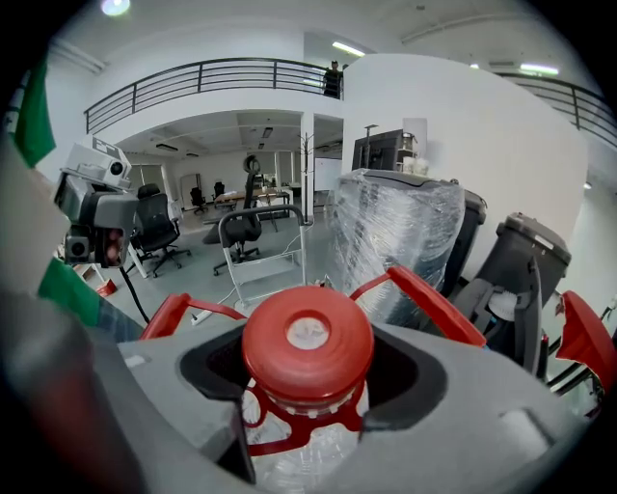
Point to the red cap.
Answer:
(307, 338)

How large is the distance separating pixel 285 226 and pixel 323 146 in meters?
4.965

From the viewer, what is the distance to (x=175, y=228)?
156.1 cm

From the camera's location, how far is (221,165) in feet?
14.676

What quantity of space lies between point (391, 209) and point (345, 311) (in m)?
0.572

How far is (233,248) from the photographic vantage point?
209.0cm

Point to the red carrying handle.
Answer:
(424, 300)

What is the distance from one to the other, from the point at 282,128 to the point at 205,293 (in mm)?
4814

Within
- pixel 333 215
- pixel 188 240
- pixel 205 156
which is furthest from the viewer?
pixel 205 156

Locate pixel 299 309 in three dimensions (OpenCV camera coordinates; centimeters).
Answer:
(-0.6, 3.6, 8.6)

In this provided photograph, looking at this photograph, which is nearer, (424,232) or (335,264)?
(424,232)

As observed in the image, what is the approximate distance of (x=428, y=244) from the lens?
47.9 cm

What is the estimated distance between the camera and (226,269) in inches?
64.75

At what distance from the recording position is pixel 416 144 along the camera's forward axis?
119.6 cm

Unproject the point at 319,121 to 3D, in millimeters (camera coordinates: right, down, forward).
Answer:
(257, -3404, 3088)

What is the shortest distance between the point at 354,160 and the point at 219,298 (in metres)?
2.987

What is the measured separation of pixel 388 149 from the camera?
156.3 centimetres

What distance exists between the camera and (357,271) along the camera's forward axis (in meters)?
0.757
